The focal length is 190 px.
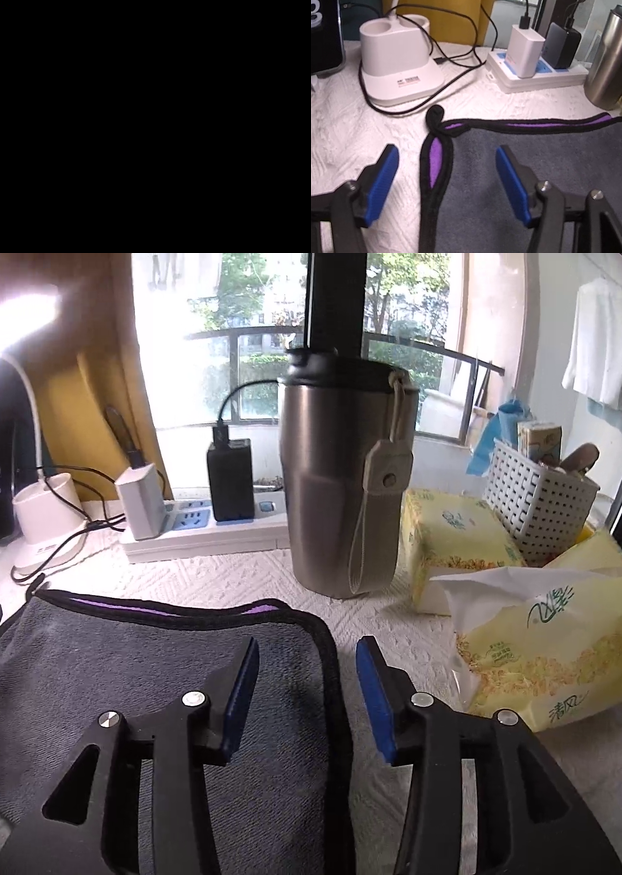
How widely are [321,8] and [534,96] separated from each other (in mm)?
325

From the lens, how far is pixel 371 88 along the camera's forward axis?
0.662 ft

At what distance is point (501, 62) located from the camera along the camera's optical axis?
9.99 inches

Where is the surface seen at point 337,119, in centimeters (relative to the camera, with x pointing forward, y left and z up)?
(17.3, 14.1, 0.3)

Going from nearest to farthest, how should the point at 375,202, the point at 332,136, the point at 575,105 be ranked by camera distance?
1. the point at 375,202
2. the point at 332,136
3. the point at 575,105

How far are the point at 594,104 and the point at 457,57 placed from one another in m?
0.247

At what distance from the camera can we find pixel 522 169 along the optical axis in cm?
9.8

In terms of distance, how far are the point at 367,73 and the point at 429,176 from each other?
6.23 inches

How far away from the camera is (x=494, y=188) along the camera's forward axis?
5.84 inches

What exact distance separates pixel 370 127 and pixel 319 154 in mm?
63

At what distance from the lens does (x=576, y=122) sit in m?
0.224

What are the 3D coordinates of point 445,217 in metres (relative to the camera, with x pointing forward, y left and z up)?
(0.124, 0.013, -0.065)

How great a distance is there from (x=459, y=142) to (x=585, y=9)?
2293 millimetres

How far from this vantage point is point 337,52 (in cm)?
19.8

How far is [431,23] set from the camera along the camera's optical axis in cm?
23.7

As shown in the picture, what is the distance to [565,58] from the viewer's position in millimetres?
253

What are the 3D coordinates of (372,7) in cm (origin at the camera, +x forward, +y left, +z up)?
(21.1, 13.5, 17.2)

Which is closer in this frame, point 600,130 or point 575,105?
point 600,130

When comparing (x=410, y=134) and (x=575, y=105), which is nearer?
(x=410, y=134)

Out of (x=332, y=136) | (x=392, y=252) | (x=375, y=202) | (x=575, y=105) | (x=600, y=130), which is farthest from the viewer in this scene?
(x=575, y=105)

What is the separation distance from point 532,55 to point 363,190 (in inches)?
8.68

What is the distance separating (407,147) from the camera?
0.173m

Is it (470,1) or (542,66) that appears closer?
(470,1)
